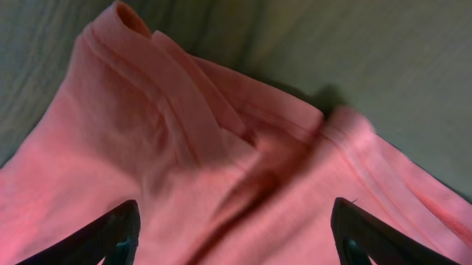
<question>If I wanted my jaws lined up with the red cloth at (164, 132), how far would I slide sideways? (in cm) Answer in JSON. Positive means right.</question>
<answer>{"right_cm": -2.7}</answer>
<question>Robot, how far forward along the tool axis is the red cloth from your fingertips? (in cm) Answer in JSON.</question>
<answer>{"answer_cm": 1.5}</answer>
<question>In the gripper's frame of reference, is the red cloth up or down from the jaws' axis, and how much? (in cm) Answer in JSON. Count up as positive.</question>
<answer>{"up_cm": 3.1}</answer>
